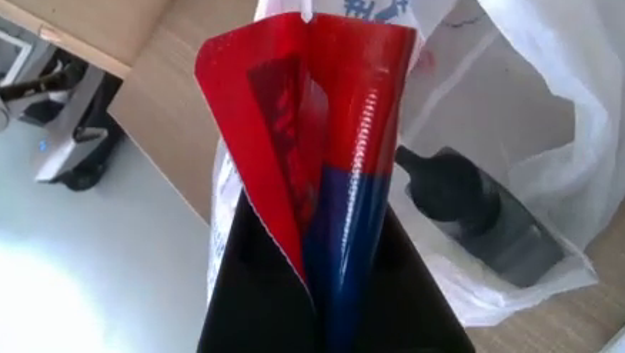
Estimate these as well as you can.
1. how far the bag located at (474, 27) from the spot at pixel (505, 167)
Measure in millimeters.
About 109 mm apart.
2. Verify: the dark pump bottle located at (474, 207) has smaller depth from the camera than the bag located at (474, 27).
yep
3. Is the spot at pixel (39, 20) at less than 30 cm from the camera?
nope
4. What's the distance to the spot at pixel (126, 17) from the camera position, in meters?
That's 0.574 m.
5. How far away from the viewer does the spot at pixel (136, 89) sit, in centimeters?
About 57.5 cm from the camera.
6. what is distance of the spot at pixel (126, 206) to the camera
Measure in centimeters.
Somewhere near 165.2 cm.
